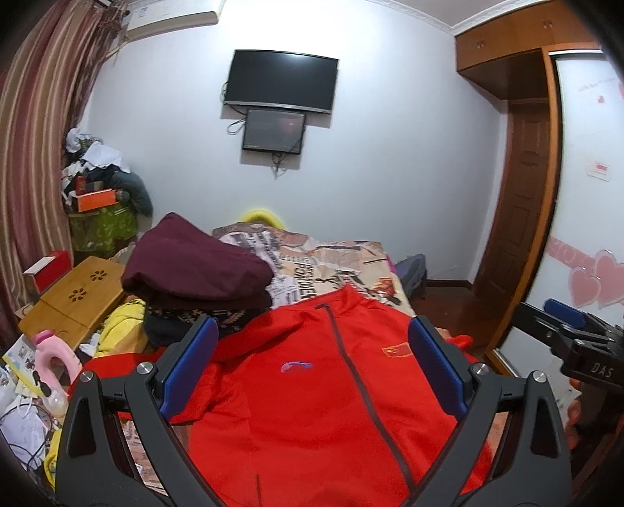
true distance the bed at pixel (332,262) to the red jacket at pixel (312,397)	61.4 centimetres
nearer item, the bed at pixel (332,262) vs the red jacket at pixel (312,397)	the red jacket
distance the spot at (242,360) to the spot at (329,282)	37.8 centimetres
closer to camera (the spot at (329,282) vs the spot at (242,360))	the spot at (242,360)
